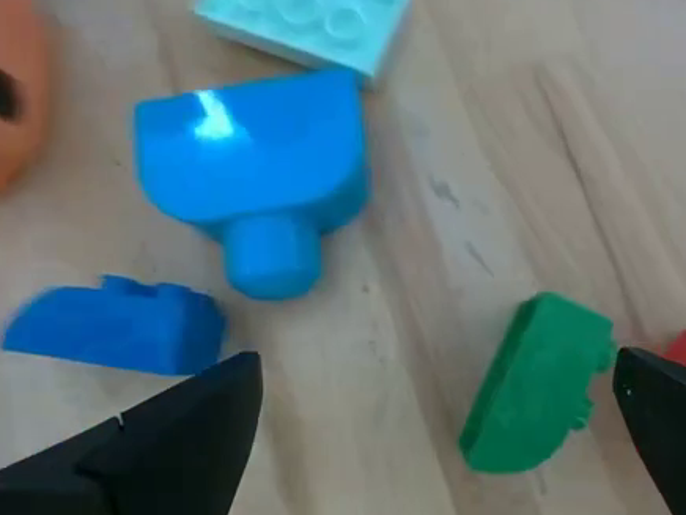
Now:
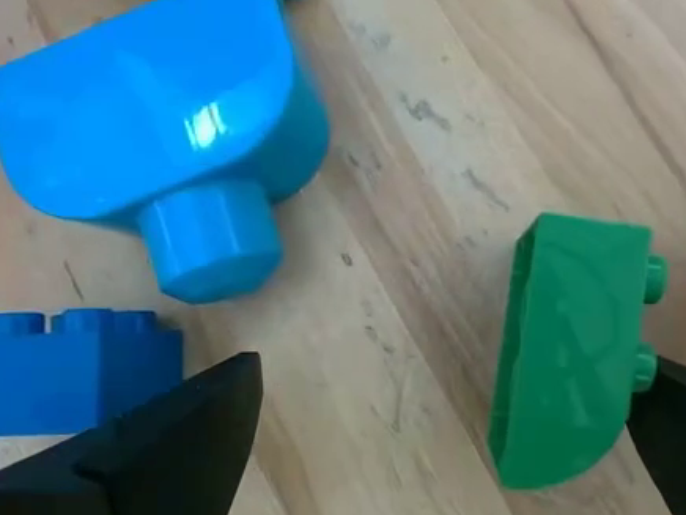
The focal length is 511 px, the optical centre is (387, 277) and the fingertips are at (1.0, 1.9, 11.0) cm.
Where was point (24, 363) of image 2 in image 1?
[120, 314]
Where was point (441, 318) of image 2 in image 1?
[427, 345]
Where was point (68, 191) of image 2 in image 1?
[188, 200]
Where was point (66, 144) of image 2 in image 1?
[190, 167]
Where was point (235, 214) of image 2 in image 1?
[297, 240]
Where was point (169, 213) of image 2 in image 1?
[249, 230]
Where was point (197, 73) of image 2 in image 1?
[294, 138]
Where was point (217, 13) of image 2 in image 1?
[318, 101]
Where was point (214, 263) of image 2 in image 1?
[275, 272]
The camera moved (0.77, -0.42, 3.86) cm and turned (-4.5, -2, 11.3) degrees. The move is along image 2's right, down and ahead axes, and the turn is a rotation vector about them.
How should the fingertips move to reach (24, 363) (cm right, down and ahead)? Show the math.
Same point in image 1: (120, 314)
Lens distortion: small
With the camera's turn undone = (120, 314) rotated by (4.5, 2, -11.3) degrees = (152, 322)
Disparity in x = 152 - 24 = 128 px
Pixels from centre = 152 - 387 = -235 px
Depth = (focal length · move right - pixels from centre · move ahead) / disparity = (511 · 0.77 - (-235) · 3.86) / 128 = (393.47 - (-907.1)) / 128 = 1300.57 / 128 = 10.2 cm
Right of the camera ≈ -7.4 cm
Down from the camera ≈ 1.7 cm
Offset = (right, down, depth) - fingertips = (-7.4, 1.7, 10.2) - (1.0, 1.9, 11.0) = (-8.4, -0.2, -0.8) cm
Between the fingers? no
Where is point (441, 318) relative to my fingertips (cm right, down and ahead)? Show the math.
Same point in image 1: (427, 345)
Lens distortion: small
With the camera's turn undone = (427, 345) rotated by (4.5, 2, -11.3) degrees = (453, 294)
Disparity in y = 294 - 318 = -24 px
Pixels from centre = 294 - 277 = 17 px
Depth = (focal length · move down - pixels from centre · move ahead) / disparity = (511 · (-0.42) - 17 · 3.86) / (-24) = (-214.62 - 65.62) / (-24) = -280.24 / (-24) = 11.7 cm
Right of the camera = (x - centre x) · depth / focal length = (441 - 387) · 11.7 / 511 = 1.2 cm
Down from the camera = (y - centre y) · depth / focal length = (318 - 277) · 11.7 / 511 = 0.9 cm
Offset = (right, down, depth) - fingertips = (1.2, 0.9, 11.7) - (1.0, 1.9, 11.0) = (0.2, -1.0, 0.7) cm
Between the fingers? maybe
